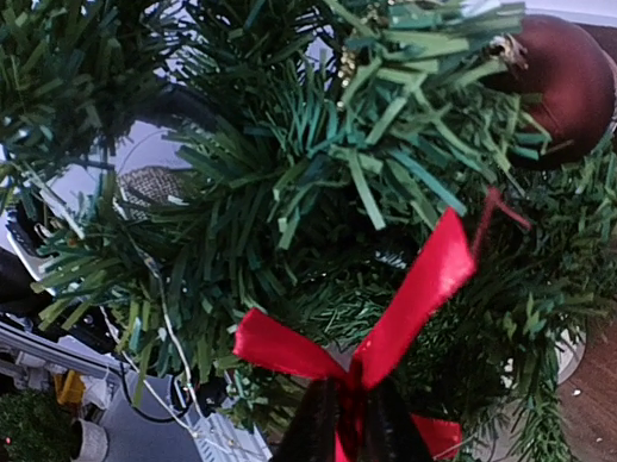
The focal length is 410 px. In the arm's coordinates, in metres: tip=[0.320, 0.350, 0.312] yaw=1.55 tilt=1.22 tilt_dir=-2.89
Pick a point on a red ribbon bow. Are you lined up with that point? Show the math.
Red ribbon bow: pixel (268, 344)
Spot straight below the gripper: (477, 416)
Error right in the picture ≈ -0.002 m
Error up in the picture ≈ 0.008 m
Picture right, in the arm's axes = (cos(yaw), sin(yaw)) = (cos(1.55), sin(1.55)) = (0.021, 1.000)
Picture up, in the arm's axes = (-sin(yaw), cos(yaw)) = (-1.000, 0.021)
Move = error right · picture right + error up · picture up = -0.002 · (0.021, 1.000) + 0.008 · (-1.000, 0.021) = (-0.008, -0.002) m
New position = tip + move = (0.320, 0.350) + (-0.008, -0.002) = (0.312, 0.348) m
Distance to move = √((-0.008)² + (-0.002)²) = 0.008 m
Lined up (within 0.02 m)? 0.008 < 0.02, so yes
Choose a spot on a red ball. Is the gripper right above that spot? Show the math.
Red ball: pixel (567, 69)
Spot straight below the gripper: (477, 416)
Error right in the picture ≈ 0.079 m
Error up in the picture ≈ 0.063 m
Picture right, in the arm's axes = (cos(yaw), sin(yaw)) = (cos(1.55), sin(1.55)) = (0.021, 1.000)
Picture up, in the arm's axes = (-sin(yaw), cos(yaw)) = (-1.000, 0.021)
Move = error right · picture right + error up · picture up = 0.079 · (0.021, 1.000) + 0.063 · (-1.000, 0.021) = (-0.061, 0.080) m
New position = tip + move = (0.320, 0.350) + (-0.061, 0.080) = (0.259, 0.430) m
Distance to move = √((-0.061)² + 0.080²) = 0.101 m
Lined up (within 0.02 m)? 0.101 ≥ 0.02, so no
